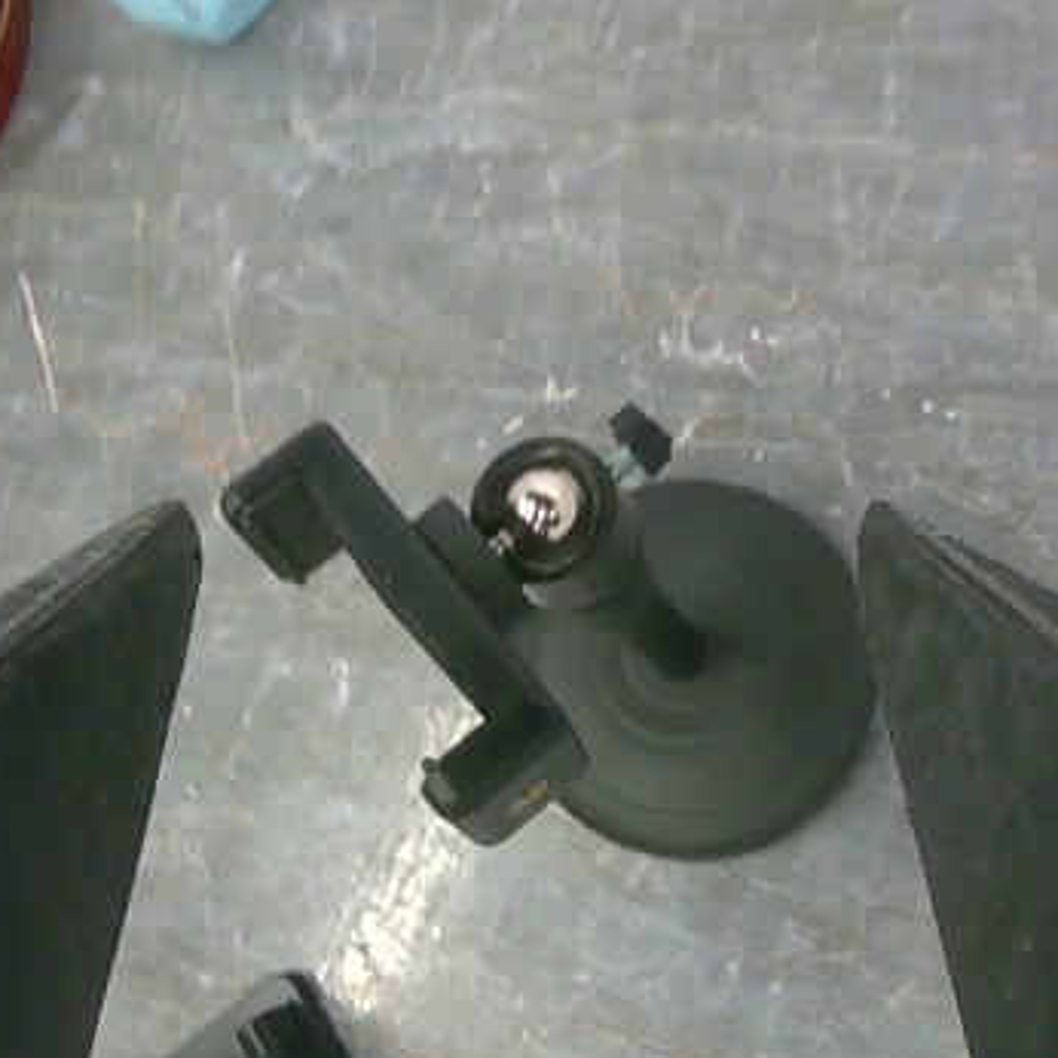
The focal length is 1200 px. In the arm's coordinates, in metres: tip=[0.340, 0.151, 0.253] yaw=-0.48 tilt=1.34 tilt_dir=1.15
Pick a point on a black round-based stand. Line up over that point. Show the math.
Black round-based stand: pixel (720, 759)
Where the gripper would land: (733, 773)
Error right in the picture ≈ -0.003 m
Error up in the picture ≈ 0.004 m
Picture right, in the arm's axes = (cos(yaw), sin(yaw)) = (cos(-0.48), sin(-0.48)) = (0.887, -0.462)
Picture up, in the arm's axes = (-sin(yaw), cos(yaw)) = (0.462, 0.887)
Move = error right × picture right + error up × picture up = -0.003 × (0.887, -0.462) + 0.004 × (0.462, 0.887) = (-0.001, 0.005) m
New position = tip + move = (0.340, 0.151) + (-0.001, 0.005) = (0.339, 0.156) m
Distance to move = √((-0.001)² + 0.005²) = 0.005 m
Lined up to begin with (within 0.02 m)? 0.005 < 0.02, so yes
